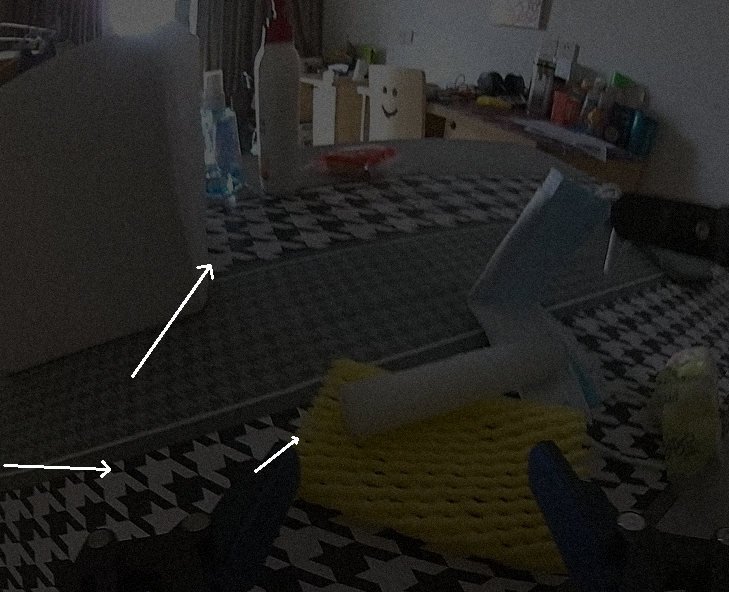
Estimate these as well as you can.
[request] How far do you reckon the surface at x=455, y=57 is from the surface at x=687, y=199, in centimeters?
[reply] 129.0 cm
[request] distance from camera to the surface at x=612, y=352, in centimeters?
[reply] 18.1 cm
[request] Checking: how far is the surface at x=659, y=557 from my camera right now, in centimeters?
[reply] 4.2 cm
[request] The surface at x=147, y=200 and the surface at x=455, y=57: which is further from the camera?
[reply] The surface at x=455, y=57
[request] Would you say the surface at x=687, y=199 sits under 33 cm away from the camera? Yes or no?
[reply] No
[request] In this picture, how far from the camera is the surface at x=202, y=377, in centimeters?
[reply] 16.5 cm
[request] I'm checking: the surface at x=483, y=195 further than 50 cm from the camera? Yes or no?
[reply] No
